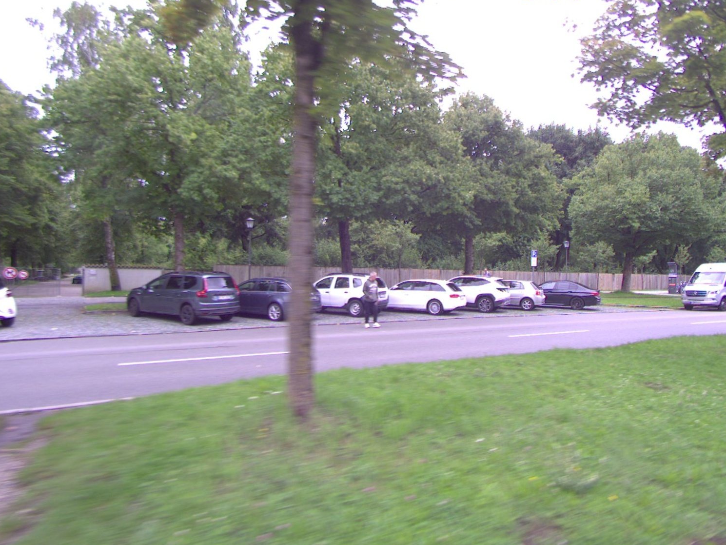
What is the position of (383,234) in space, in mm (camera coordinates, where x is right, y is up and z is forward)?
(1609, 2710, 35858)

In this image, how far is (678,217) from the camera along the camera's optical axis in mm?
31909

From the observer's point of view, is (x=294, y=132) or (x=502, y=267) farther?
(x=502, y=267)

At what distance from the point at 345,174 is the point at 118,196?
30.6ft

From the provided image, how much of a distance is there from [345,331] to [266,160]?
38.7ft

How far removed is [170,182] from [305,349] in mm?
13275

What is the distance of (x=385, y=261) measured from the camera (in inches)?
1525

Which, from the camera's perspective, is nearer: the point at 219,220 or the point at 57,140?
the point at 57,140

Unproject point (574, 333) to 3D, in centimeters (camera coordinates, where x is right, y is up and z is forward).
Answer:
(545, -152, 1219)

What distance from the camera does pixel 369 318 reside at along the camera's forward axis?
15.6 m

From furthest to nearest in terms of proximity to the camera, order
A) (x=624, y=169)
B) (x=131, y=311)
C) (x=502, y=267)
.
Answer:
(x=502, y=267) > (x=624, y=169) > (x=131, y=311)

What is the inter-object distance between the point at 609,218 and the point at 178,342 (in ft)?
99.7

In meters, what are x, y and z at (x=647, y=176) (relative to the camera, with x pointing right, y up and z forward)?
(19.72, 6.36, 32.41)

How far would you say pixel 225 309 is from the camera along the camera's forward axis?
16.3 meters

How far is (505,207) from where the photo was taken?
950 inches

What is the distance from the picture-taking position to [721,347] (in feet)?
25.5

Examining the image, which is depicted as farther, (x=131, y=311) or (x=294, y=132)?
(x=131, y=311)

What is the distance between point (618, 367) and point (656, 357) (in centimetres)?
131

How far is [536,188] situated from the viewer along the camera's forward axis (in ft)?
84.7

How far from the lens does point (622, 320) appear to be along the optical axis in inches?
629

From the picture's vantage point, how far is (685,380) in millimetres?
5634

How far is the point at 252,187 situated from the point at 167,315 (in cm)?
651

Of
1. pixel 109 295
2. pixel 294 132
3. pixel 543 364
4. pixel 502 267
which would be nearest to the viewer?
pixel 294 132
